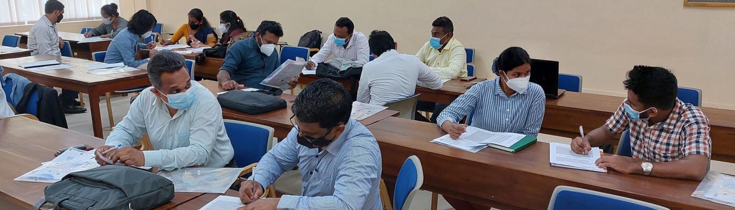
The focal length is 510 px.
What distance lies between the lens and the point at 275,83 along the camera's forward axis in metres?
3.77

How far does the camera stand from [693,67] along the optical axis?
17.3ft

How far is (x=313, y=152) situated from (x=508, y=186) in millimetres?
858

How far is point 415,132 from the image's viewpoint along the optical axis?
264 cm

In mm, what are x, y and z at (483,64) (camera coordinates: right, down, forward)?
(1433, -501, 6332)

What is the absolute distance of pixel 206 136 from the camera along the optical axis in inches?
84.3

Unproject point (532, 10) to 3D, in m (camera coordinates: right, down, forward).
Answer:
(1.88, -1.08, 5.86)

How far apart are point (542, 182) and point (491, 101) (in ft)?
2.56

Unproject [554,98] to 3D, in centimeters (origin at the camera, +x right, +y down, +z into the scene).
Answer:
(127, -4, 349)

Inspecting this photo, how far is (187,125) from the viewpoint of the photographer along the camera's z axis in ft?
7.22

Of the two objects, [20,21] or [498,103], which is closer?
[498,103]

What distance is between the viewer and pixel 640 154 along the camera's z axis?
7.24 ft

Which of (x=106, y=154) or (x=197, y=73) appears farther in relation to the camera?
(x=197, y=73)

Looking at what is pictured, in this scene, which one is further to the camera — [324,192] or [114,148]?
[114,148]

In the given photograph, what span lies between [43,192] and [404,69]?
2.32 m

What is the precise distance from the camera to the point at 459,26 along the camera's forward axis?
20.9ft

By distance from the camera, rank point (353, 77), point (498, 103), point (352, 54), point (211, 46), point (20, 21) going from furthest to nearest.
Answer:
point (20, 21) → point (211, 46) → point (352, 54) → point (353, 77) → point (498, 103)

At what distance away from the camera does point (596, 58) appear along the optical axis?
569cm

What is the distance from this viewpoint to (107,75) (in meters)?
4.12

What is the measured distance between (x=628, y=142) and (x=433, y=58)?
2467 millimetres

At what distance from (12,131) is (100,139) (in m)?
0.52

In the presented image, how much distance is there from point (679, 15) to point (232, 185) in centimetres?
500

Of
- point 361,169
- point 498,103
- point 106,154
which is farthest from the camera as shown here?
point 498,103
